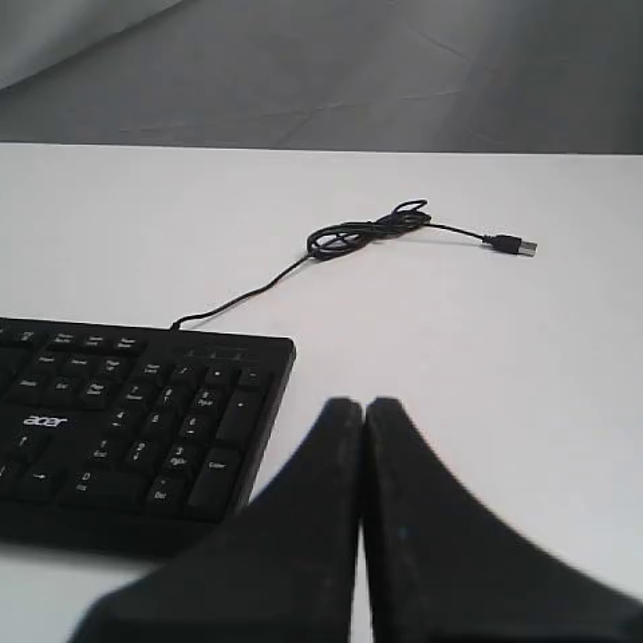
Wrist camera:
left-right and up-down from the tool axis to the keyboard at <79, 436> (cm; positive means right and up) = [-13.7, -10.9]
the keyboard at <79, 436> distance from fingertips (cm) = 25.8
